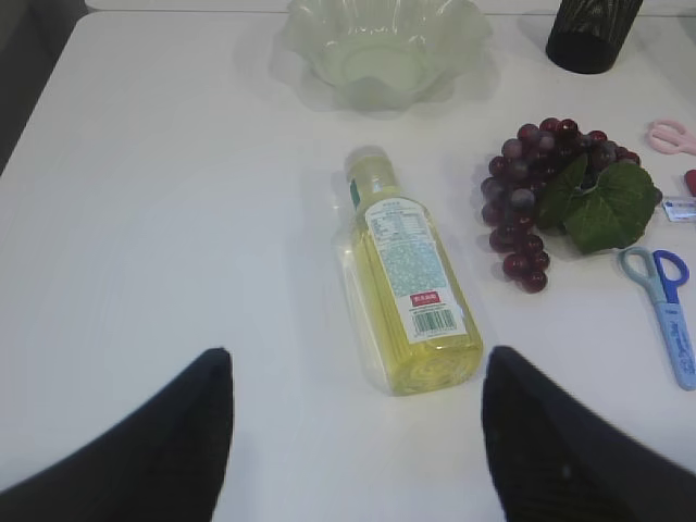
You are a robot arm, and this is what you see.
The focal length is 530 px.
(1) Horizontal direction for moving the bottle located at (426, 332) to the green leaf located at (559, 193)? (left/right)
Solution: Right
(2) If the gripper fingers can only open to 4 centimetres, is the bottle too wide to fit between them?
Solution: Yes
(3) in the photo, does the bottle have to go down or up to get to the green leaf?
Solution: Up
